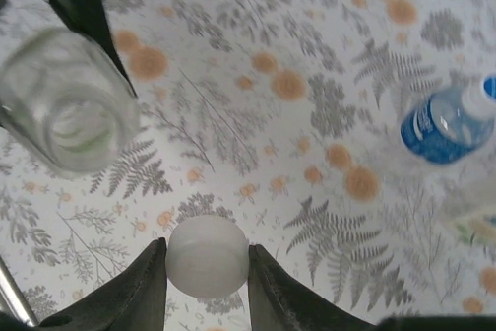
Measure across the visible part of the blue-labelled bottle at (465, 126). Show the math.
Actual span ≈ 5.9 cm
Edge pixels: (445, 89), (478, 148)
Span in the image = √((478 - 445)² + (148 - 89)²) = 68 px
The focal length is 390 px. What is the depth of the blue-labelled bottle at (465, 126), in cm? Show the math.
Distance from the camera = focal length · actual span / span in the image = 390 · 5.9 / 68 = 33.8 cm
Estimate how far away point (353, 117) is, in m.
0.47
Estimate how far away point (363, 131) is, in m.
0.46
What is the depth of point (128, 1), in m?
0.49
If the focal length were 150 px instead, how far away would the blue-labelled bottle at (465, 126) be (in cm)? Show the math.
Distance from the camera = focal length · actual span / span in the image = 150 · 5.9 / 68 = 13.0 cm
